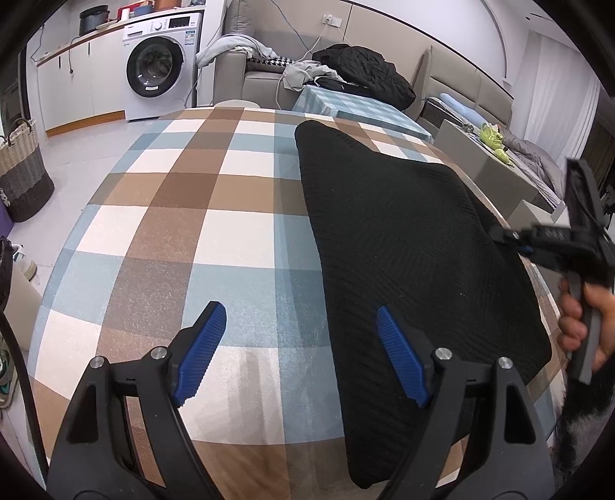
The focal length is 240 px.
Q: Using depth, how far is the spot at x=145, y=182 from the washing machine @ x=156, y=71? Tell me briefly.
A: Roughly 185.1 cm.
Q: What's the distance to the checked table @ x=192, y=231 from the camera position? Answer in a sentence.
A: Its depth is about 21.5 cm.
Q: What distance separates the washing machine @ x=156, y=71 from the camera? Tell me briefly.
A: About 122.4 cm.
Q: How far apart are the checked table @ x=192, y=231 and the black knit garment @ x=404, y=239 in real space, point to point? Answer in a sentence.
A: That's roughly 21.9 cm.
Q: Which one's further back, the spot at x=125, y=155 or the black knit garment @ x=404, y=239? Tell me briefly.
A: Farther: the spot at x=125, y=155
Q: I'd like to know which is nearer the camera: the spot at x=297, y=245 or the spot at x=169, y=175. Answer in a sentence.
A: The nearer one is the spot at x=297, y=245.
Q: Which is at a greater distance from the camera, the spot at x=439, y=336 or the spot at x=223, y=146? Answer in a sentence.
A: The spot at x=223, y=146 is further.
